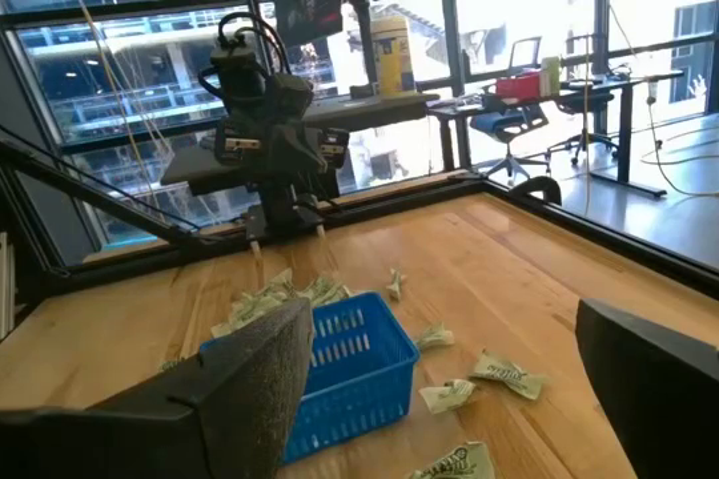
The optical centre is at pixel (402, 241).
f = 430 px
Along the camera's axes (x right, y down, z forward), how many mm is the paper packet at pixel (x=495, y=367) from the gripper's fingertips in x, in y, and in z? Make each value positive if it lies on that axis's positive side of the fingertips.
(61, 88, 257)
